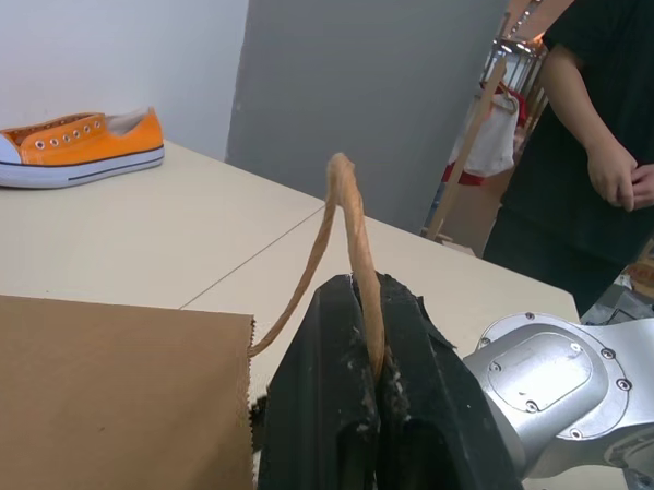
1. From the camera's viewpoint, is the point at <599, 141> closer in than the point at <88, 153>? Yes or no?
No
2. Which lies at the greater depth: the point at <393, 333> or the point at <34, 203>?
The point at <34, 203>
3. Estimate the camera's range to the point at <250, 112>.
36.7 inches
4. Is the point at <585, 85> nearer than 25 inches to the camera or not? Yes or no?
No
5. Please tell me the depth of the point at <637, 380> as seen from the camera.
7.1 inches
